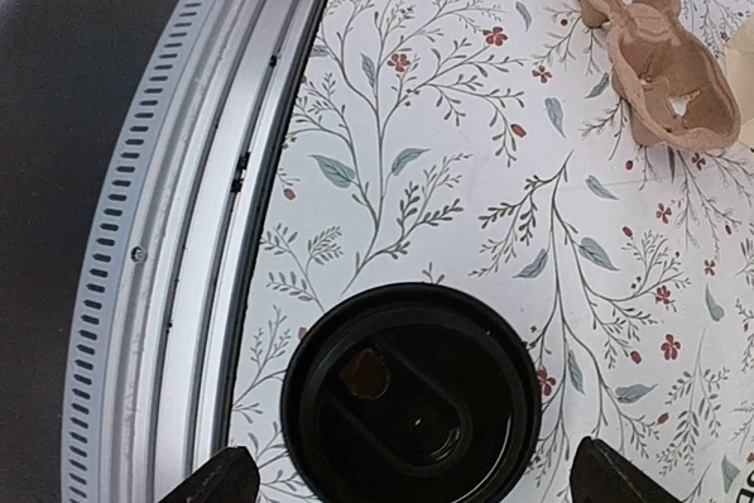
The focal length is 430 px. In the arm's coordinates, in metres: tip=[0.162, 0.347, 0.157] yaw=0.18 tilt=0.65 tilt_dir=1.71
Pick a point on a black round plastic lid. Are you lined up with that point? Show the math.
Black round plastic lid: at (411, 406)
Going straight down, the gripper lands at: (408, 443)
Gap right in the picture ≈ 0.001 m
Gap up in the picture ≈ 0.011 m
Picture right, in the arm's axes = (cos(yaw), sin(yaw)) = (cos(0.18), sin(0.18)) = (0.984, 0.179)
Picture up, in the arm's axes = (-sin(yaw), cos(yaw)) = (-0.179, 0.984)
Move = gap right × picture right + gap up × picture up = 0.001 × (0.984, 0.179) + 0.011 × (-0.179, 0.984) = (-0.001, 0.011) m
New position = tip + move = (0.162, 0.347) + (-0.001, 0.011) = (0.161, 0.358) m
Distance to move = √((-0.001)² + 0.011²) = 0.011 m
Lined up (within 0.02 m)? 0.011 < 0.02, so yes
